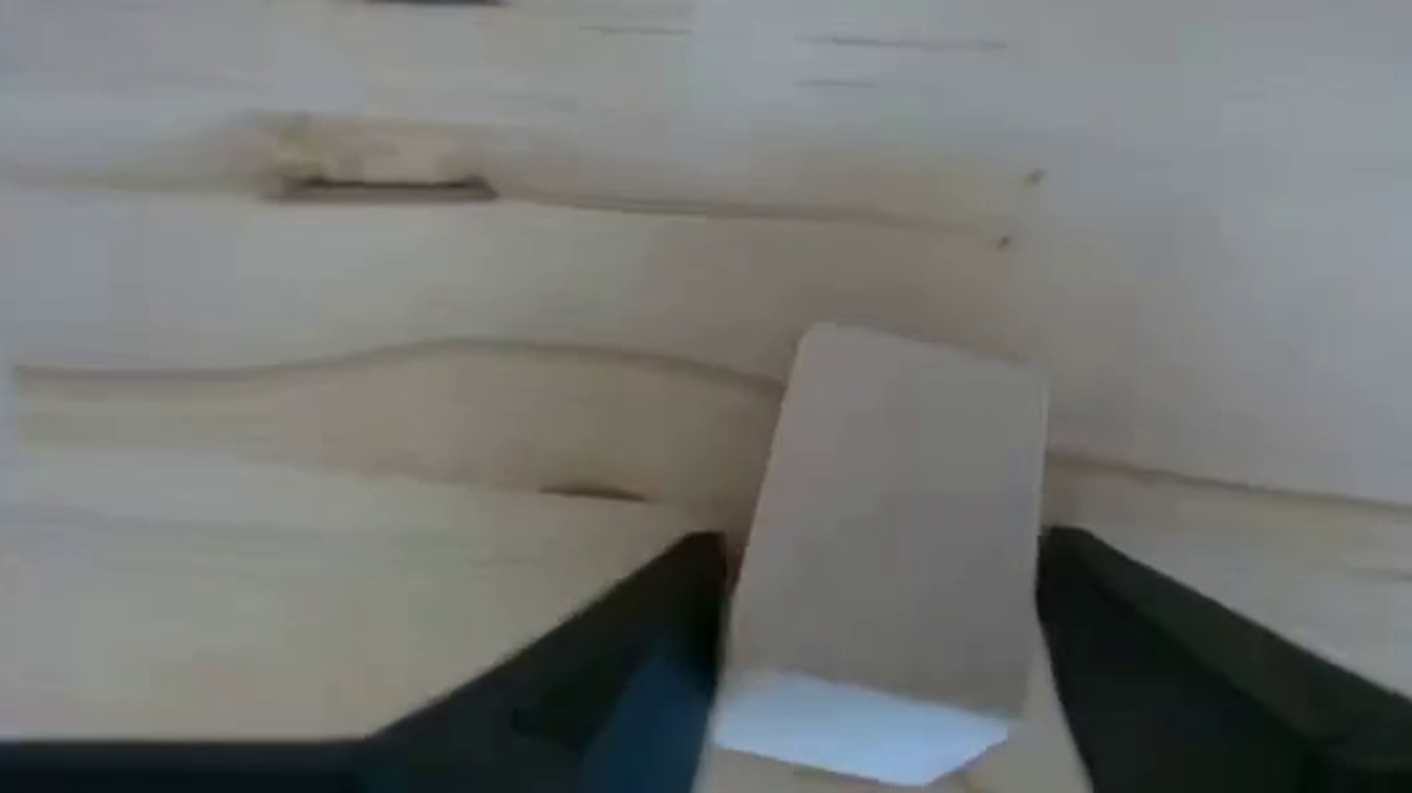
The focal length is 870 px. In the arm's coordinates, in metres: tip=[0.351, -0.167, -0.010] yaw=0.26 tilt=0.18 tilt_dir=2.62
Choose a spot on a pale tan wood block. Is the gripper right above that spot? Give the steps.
Pale tan wood block: pixel (888, 510)
Where the gripper would land: (887, 569)
Error right in the image ~ 0.001 m
Error up in the image ~ 0.015 m
Image right, in the arm's axes = (cos(yaw), sin(yaw)) = (cos(0.26), sin(0.26)) = (0.966, 0.257)
Image up, in the arm's axes = (-sin(yaw), cos(yaw)) = (-0.257, 0.966)
Move = error right * image right + error up * image up = 0.001 * (0.966, 0.257) + 0.015 * (-0.257, 0.966) = (-0.003, 0.015) m
New position = tip + move = (0.351, -0.167) + (-0.003, 0.015) = (0.348, -0.152) m
Distance to move = sqrt((-0.003)**2 + 0.015**2) = 0.015 m
Lined up (within 0.02 m)? 0.015 < 0.02, so yes
